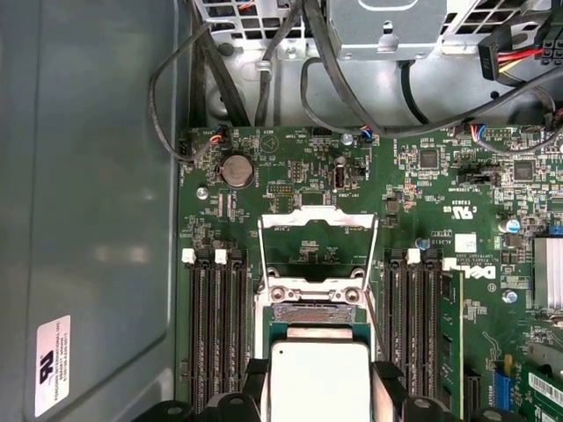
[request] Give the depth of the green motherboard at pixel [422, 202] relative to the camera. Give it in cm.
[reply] 21.9 centimeters
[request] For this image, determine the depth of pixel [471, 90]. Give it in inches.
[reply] 9.2 inches
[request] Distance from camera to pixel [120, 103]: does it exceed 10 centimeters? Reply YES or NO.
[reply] YES
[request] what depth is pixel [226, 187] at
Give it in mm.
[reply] 229 millimeters
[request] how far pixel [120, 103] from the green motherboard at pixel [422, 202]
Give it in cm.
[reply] 18.1 centimeters
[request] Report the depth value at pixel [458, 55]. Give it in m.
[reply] 0.236 meters
